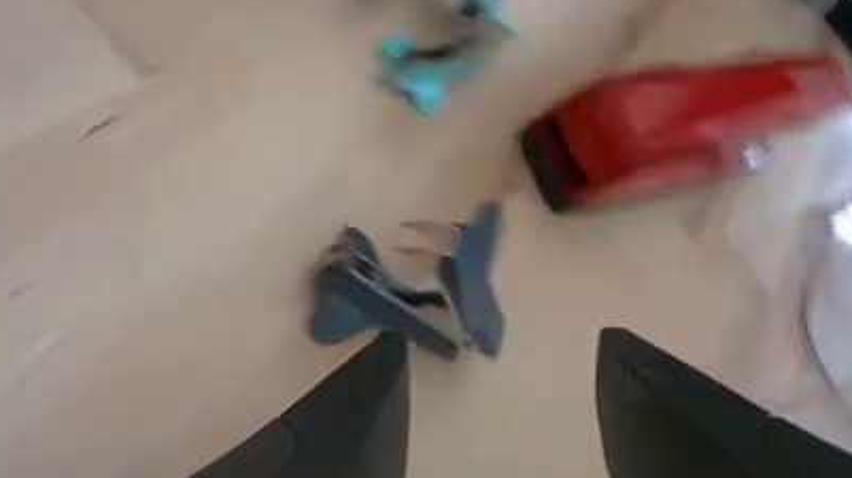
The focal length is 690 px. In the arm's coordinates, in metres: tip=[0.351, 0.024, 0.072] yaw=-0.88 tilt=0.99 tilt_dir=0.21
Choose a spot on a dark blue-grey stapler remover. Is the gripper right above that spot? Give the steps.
Dark blue-grey stapler remover: at (462, 319)
Where the gripper would land: (289, 446)
Offset right in the picture ~ 0.028 m
Offset up in the picture ~ 0.029 m
Picture right, in the arm's axes = (cos(yaw), sin(yaw)) = (cos(-0.88), sin(-0.88)) = (0.637, -0.771)
Picture up, in the arm's axes = (-sin(yaw), cos(yaw)) = (0.771, 0.637)
Move = offset right * picture right + offset up * picture up = 0.028 * (0.637, -0.771) + 0.029 * (0.771, 0.637) = (0.040, -0.003) m
Goal = tip + move = (0.351, 0.024) + (0.040, -0.003) = (0.391, 0.021) m
Length of the move = sqrt(0.040**2 + (-0.003)**2) = 0.040 m
Lined up (within 0.02 m)? 0.040 >= 0.02, so no
